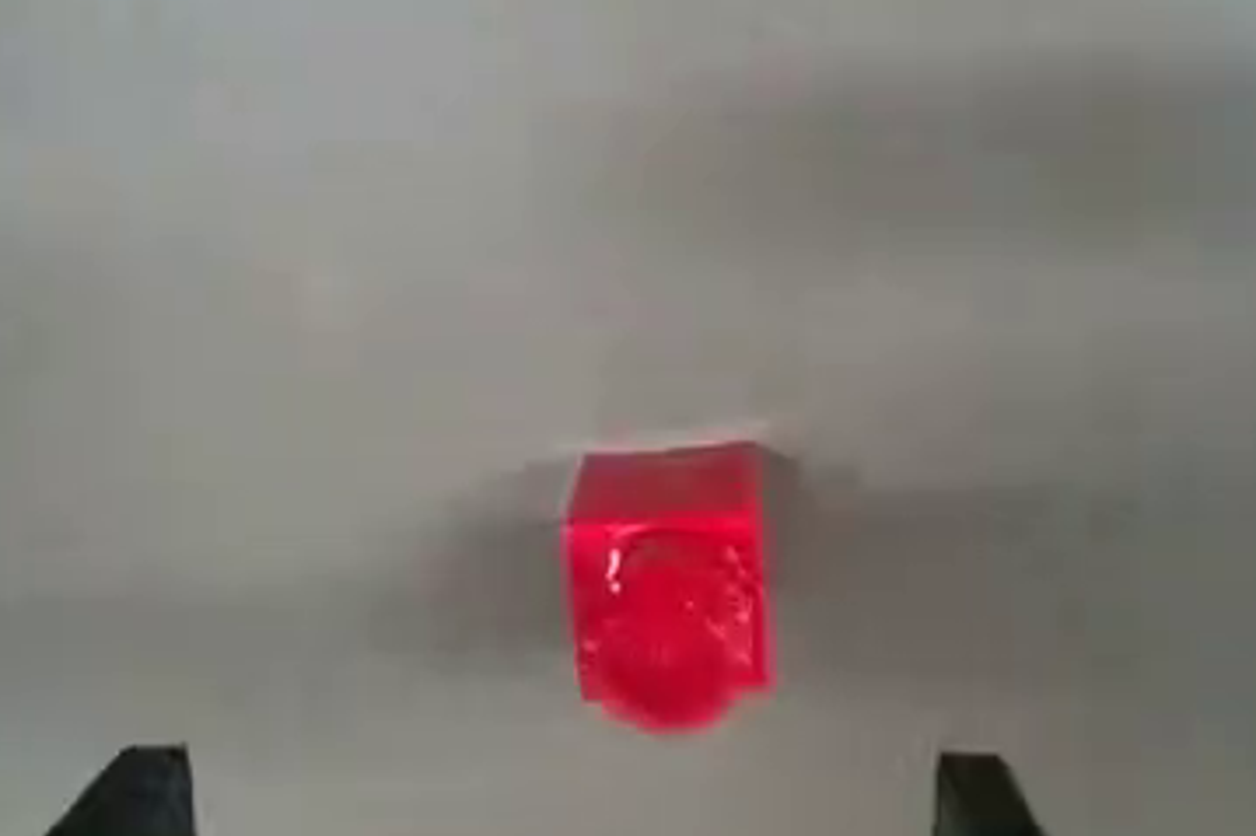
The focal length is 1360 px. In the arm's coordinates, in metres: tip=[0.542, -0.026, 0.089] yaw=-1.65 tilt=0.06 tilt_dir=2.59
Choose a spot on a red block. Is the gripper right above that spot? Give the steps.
Red block: at (666, 585)
Where the gripper would land: (606, 598)
Gap right in the image ≈ 0.010 m
Gap up in the image ≈ 0.002 m
Image right, in the arm's axes = (cos(yaw), sin(yaw)) = (cos(-1.65), sin(-1.65)) = (-0.079, -0.997)
Image up, in the arm's axes = (-sin(yaw), cos(yaw)) = (0.997, -0.079)
Move = gap right × image right + gap up × image up = 0.010 × (-0.079, -0.997) + 0.002 × (0.997, -0.079) = (0.001, -0.010) m
New position = tip + move = (0.542, -0.026) + (0.001, -0.010) = (0.543, -0.036) m
Distance to move = √(0.001² + (-0.010)²) = 0.010 m
Lined up (within 0.02 m)? 0.010 < 0.02, so yes
